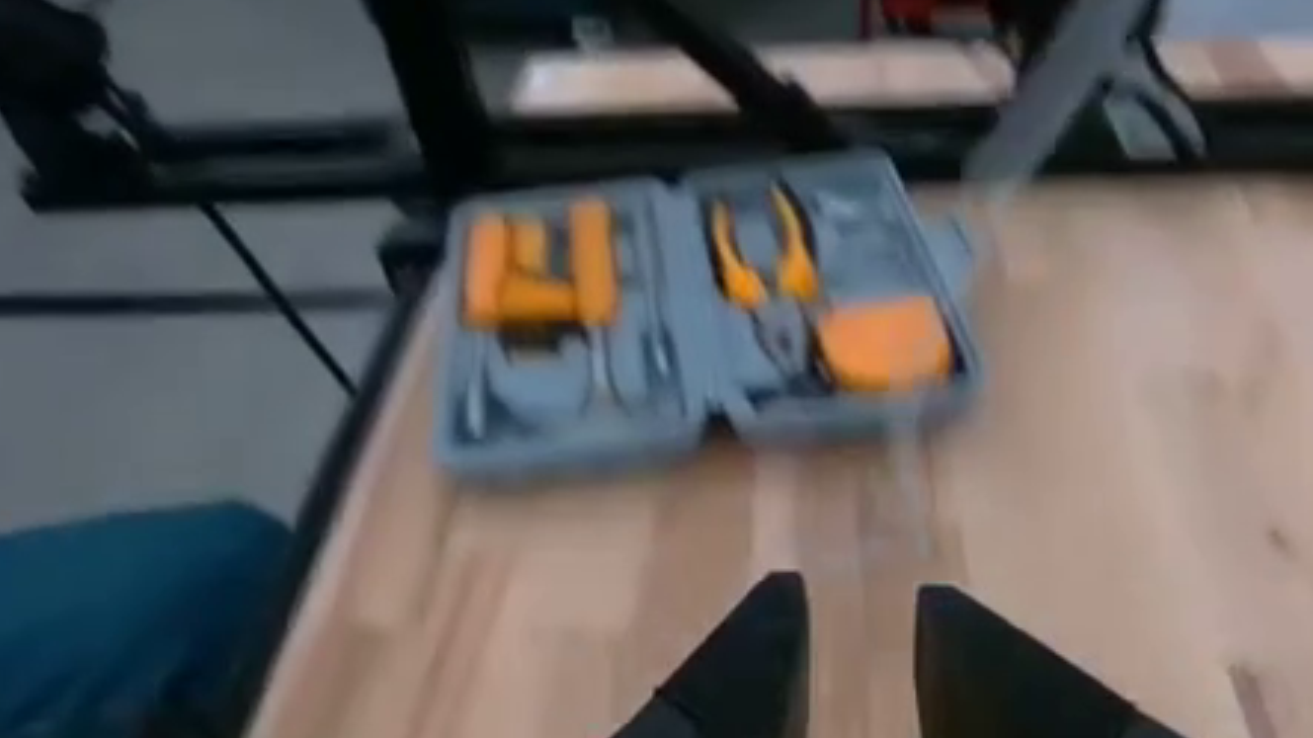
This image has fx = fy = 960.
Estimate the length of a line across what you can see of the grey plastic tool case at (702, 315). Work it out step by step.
Physical size ~ 25.3 cm
Endpoints: (446, 347), (966, 283)
Apparent size = sqrt((966 - 446)**2 + (347 - 283)**2) = 524 px
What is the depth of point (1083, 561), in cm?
38.4
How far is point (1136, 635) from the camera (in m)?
0.361
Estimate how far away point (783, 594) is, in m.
0.101
